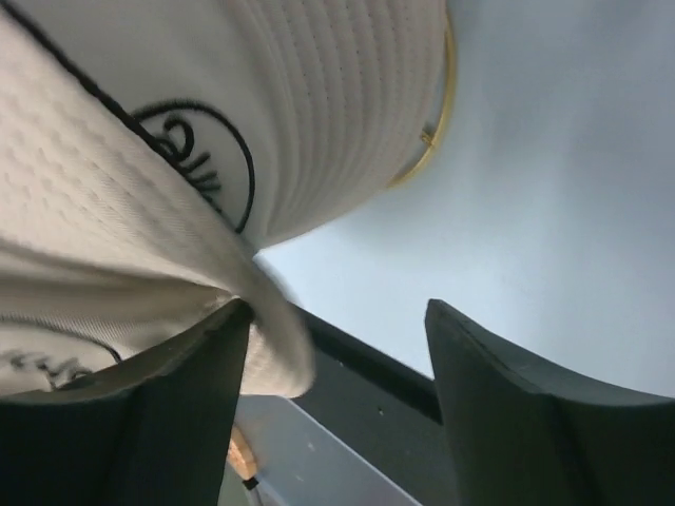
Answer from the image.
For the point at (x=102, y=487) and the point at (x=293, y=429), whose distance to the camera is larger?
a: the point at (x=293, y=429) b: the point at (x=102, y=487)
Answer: a
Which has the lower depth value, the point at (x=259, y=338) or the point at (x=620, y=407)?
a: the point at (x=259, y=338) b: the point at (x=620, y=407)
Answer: b
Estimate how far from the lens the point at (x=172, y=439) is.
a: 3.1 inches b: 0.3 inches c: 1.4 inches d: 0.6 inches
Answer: a
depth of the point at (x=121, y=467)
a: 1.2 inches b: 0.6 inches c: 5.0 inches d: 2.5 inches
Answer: d
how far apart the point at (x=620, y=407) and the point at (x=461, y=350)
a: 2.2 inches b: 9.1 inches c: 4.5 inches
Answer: a
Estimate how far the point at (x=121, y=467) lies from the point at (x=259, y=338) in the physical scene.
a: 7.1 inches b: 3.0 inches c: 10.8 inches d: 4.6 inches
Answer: b
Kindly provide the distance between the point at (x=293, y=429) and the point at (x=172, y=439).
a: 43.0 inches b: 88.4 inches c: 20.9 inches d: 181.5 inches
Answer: c
